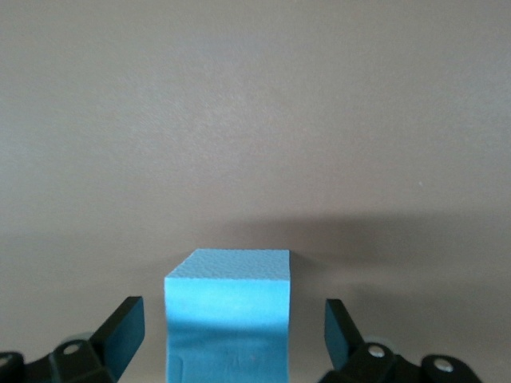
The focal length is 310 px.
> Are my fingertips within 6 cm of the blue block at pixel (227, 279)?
yes
